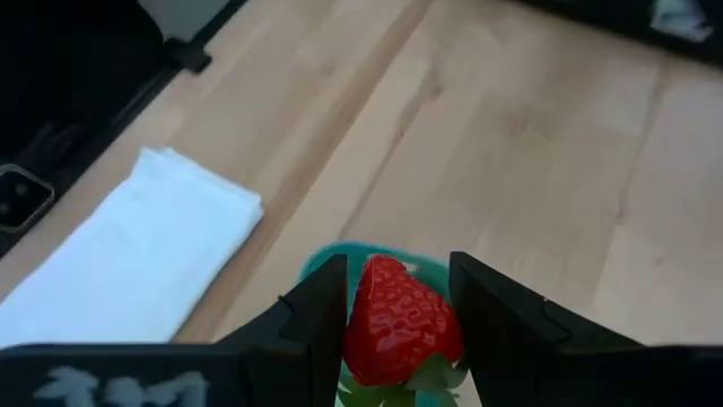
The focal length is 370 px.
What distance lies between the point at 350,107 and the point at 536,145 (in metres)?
0.168

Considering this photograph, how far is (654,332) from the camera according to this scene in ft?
0.842

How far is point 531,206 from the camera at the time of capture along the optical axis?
0.974 ft

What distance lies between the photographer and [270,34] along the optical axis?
379 mm

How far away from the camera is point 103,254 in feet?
0.913

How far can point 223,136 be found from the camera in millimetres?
329

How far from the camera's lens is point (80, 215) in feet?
0.982

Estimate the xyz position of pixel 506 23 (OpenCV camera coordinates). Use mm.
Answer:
(150, -191, 380)

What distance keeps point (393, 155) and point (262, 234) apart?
12.8cm

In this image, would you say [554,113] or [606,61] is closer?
[554,113]

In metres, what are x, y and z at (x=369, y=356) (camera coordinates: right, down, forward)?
(0.001, 0.034, 0.083)

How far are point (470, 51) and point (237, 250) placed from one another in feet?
0.951

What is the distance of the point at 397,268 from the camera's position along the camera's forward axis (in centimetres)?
10.1

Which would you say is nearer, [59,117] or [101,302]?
[101,302]

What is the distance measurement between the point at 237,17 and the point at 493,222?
336mm

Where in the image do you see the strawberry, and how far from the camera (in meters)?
(398, 317), 0.086 meters

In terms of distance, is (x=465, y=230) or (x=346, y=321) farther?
(x=465, y=230)

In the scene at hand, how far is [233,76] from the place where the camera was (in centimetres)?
35.7
